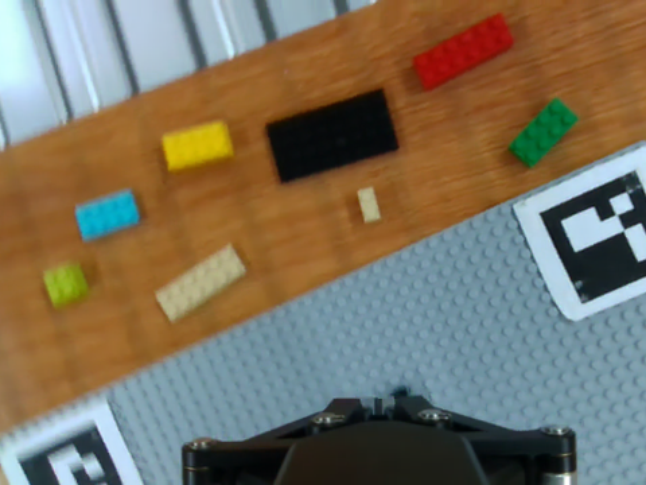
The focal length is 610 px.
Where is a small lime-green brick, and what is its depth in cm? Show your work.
Position in the image: (65, 282)
Opposite edges: (60, 267), (72, 302)
Apparent size = √((72 − 60)² + (302 − 267)²) = 37 px
Actual size ≈ 1.9 cm
Distance = focal length × actual size / apparent size = 610 × 1.9 / 37 = 31.3 cm
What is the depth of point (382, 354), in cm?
31.6
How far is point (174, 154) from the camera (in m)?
0.315
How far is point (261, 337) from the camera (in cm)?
32.2
